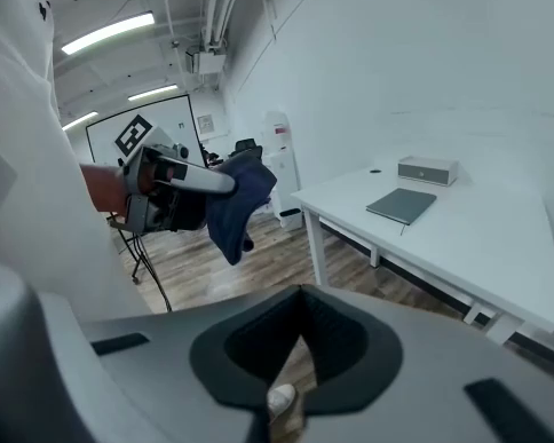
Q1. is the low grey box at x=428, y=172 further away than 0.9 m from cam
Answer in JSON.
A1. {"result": false}

